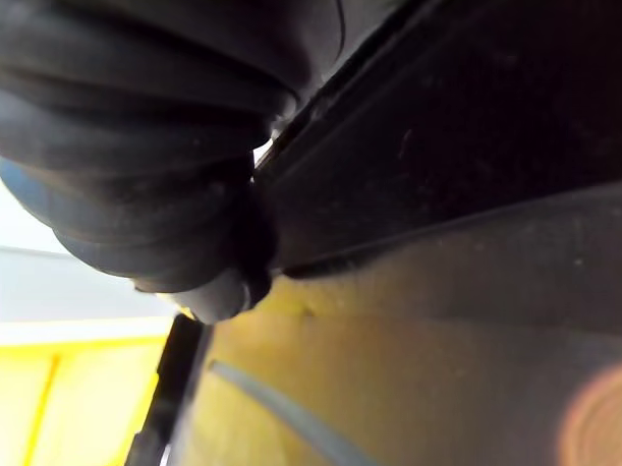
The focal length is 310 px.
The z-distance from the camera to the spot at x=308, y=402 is 7.0 cm.
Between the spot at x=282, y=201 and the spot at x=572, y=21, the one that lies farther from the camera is the spot at x=282, y=201.
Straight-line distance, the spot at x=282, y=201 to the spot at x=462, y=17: 5.0 cm.
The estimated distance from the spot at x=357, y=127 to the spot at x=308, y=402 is 6.2 cm.
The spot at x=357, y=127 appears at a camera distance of 6.2 cm.
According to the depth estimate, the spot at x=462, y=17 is 4.6 cm from the camera.
